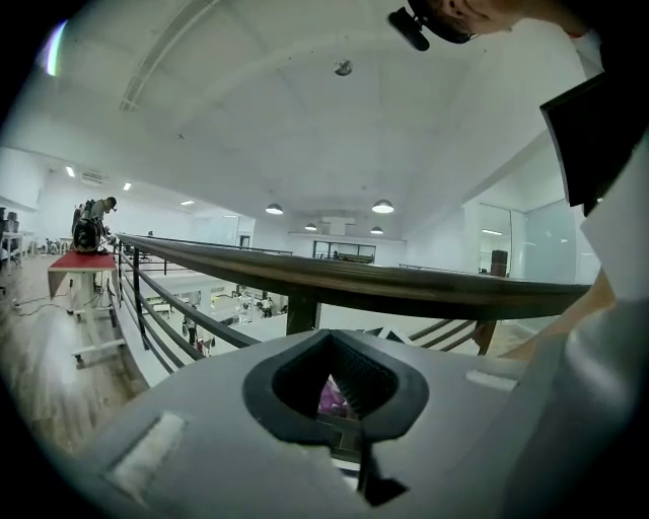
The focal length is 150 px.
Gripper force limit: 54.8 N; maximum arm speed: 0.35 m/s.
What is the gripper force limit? 54.8 N
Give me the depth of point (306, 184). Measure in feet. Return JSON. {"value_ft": 16.7}
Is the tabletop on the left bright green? No, it's red.
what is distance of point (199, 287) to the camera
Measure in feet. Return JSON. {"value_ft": 11.4}
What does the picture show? A wide-angle view from a gripper camera shows a bright, white-walled indoor space with a dark railing overlooking a lower area, a red-topped table to the left and part of a person at the upper right.
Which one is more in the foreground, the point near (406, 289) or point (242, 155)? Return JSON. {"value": "point near (406, 289)"}
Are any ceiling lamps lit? Yes, several are lit.
